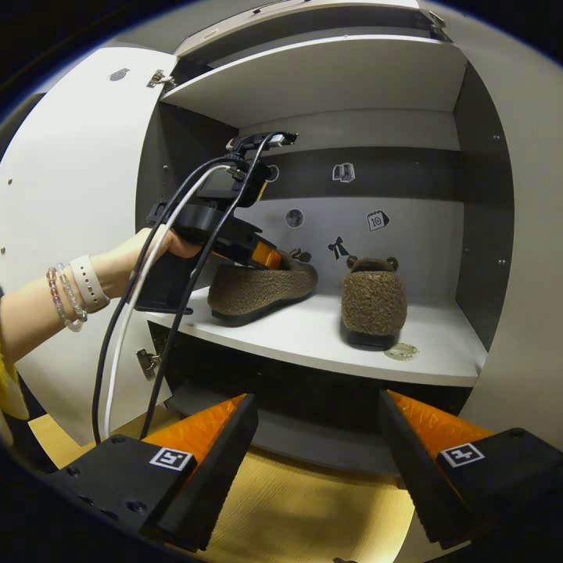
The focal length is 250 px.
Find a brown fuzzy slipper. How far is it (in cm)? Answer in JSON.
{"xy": [373, 298], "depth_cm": 23.6}
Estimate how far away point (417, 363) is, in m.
0.214
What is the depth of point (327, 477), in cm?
32.5
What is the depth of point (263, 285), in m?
0.324
